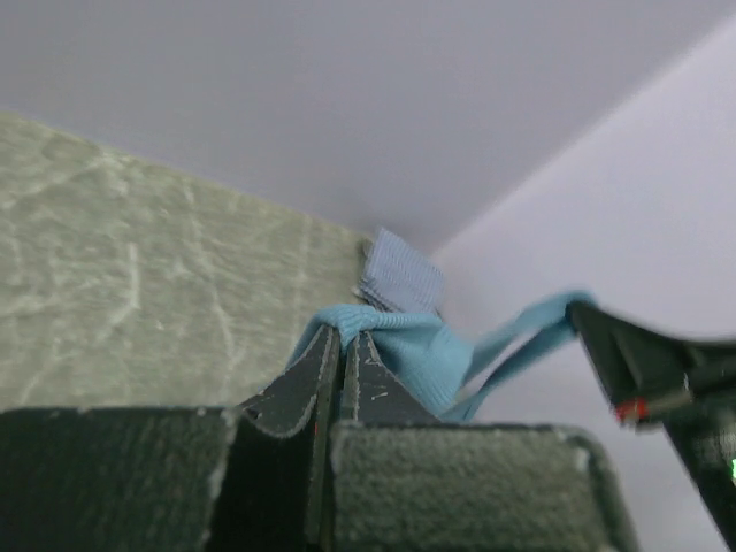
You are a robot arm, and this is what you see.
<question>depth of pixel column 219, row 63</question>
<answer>roughly 60.1 cm</answer>
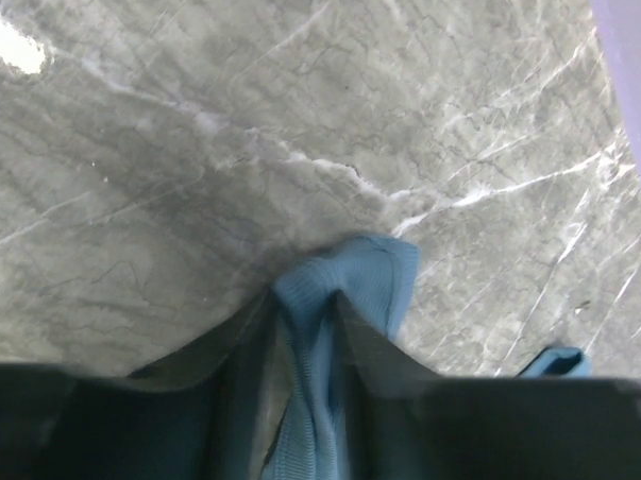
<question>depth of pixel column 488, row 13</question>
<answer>roughly 18.4 cm</answer>
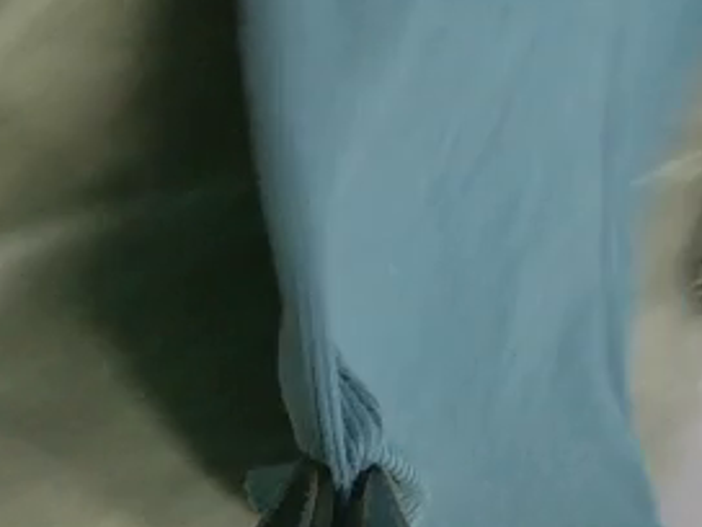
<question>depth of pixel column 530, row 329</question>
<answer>roughly 39.7 cm</answer>
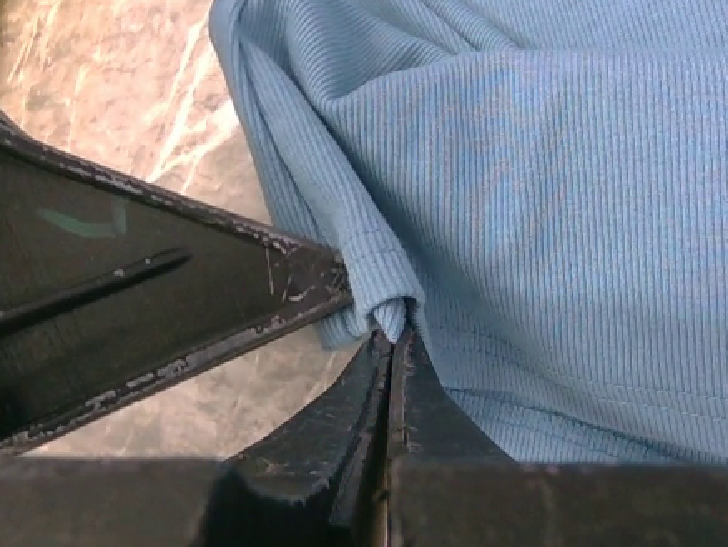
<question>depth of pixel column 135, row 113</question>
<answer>roughly 30.2 cm</answer>
